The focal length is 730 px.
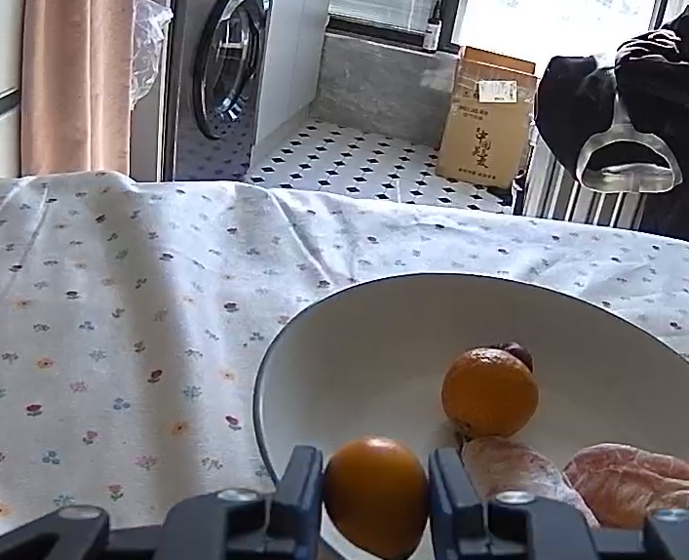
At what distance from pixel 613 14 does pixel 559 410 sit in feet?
8.64

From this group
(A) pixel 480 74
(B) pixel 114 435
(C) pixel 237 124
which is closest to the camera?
(B) pixel 114 435

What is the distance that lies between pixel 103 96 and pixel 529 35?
1.95 m

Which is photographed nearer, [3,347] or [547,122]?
[3,347]

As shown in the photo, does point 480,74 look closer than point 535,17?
Yes

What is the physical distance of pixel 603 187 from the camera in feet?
3.88

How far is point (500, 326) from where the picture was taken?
34.0cm

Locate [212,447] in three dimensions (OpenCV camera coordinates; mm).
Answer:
(-51, 64, 270)

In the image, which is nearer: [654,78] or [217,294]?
[217,294]

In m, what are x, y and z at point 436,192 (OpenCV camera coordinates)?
(0.304, -0.292, 2.399)

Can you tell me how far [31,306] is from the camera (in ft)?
1.11

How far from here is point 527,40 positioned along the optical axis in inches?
104.93

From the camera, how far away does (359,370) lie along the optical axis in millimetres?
305

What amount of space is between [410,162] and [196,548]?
2.58m

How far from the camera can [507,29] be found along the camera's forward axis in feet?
8.77

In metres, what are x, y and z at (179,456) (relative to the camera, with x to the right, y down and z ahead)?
(-0.063, 0.066, 0.265)

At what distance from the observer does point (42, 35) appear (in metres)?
1.05

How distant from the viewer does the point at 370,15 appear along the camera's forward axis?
9.039ft

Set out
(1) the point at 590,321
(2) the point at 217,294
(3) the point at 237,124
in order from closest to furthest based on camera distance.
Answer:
(1) the point at 590,321 → (2) the point at 217,294 → (3) the point at 237,124

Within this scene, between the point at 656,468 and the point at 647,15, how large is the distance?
268.8cm

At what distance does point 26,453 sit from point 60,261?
0.15 m

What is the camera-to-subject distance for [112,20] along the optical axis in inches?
45.44

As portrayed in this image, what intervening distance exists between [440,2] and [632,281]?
8.106ft
